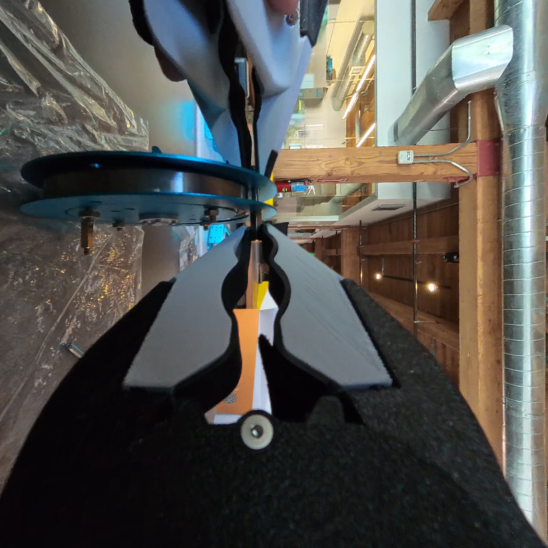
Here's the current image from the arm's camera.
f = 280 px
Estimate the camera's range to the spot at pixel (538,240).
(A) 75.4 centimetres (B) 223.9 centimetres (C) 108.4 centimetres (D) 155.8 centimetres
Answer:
B
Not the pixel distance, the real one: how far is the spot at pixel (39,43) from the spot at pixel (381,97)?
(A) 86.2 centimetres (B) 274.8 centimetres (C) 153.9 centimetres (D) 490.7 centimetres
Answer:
D
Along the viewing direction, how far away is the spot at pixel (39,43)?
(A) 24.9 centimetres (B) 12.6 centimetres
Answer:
B
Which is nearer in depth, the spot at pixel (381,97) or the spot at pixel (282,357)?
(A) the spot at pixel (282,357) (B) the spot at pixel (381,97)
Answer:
A
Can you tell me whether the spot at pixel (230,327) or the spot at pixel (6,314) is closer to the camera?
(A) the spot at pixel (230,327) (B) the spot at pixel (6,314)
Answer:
A
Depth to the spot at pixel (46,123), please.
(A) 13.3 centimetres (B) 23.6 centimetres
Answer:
A
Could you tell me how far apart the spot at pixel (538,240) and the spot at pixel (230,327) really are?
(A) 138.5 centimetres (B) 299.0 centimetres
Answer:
B
